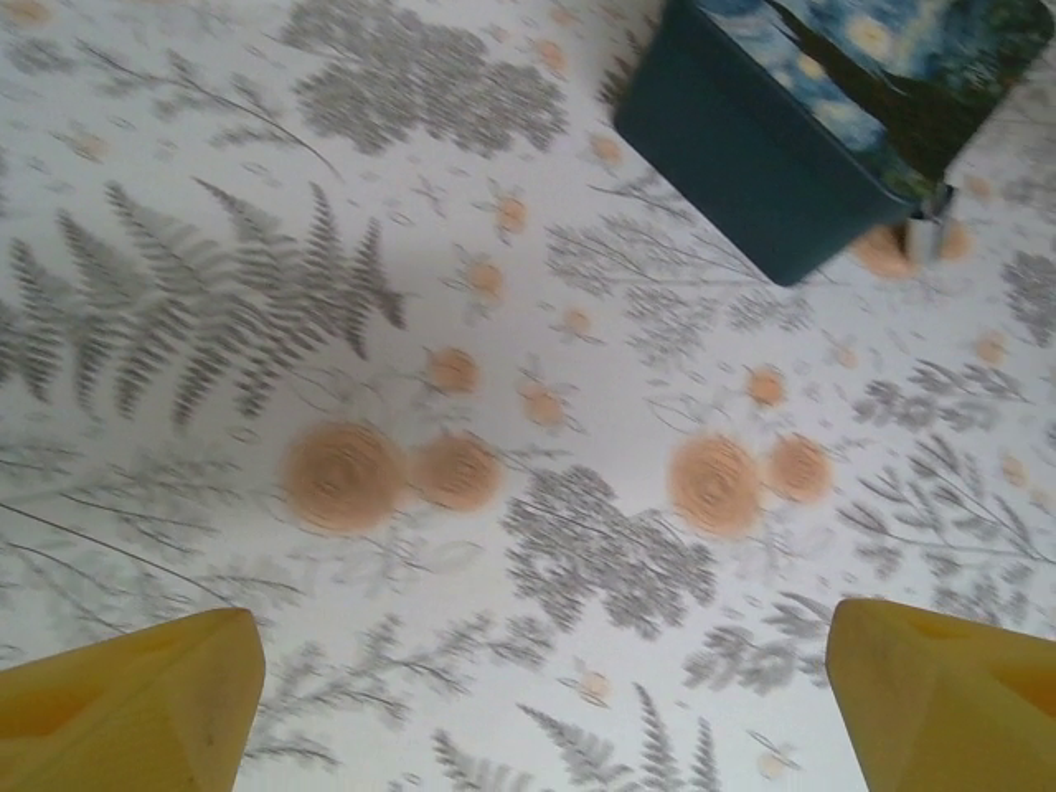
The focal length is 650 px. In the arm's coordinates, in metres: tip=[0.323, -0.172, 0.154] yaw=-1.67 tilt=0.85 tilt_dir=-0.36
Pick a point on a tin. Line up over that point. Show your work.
Tin: pixel (776, 149)
Where the gripper would land: (433, 637)
Offset right in the image: about 0.123 m
Offset up in the image: about 0.182 m
Image right, in the arm's axes = (cos(yaw), sin(yaw)) = (cos(-1.67), sin(-1.67)) = (-0.099, -0.995)
Image up, in the arm's axes = (-sin(yaw), cos(yaw)) = (0.995, -0.099)
Move = offset right * image right + offset up * image up = 0.123 * (-0.099, -0.995) + 0.182 * (0.995, -0.099) = (0.169, -0.140) m
New position = tip + move = (0.323, -0.172) + (0.169, -0.140) = (0.492, -0.312) m
Length of the move = sqrt(0.169^2 + (-0.140)^2) = 0.219 m
Lined up to begin with (within 0.02 m)? 0.219 >= 0.02, so no
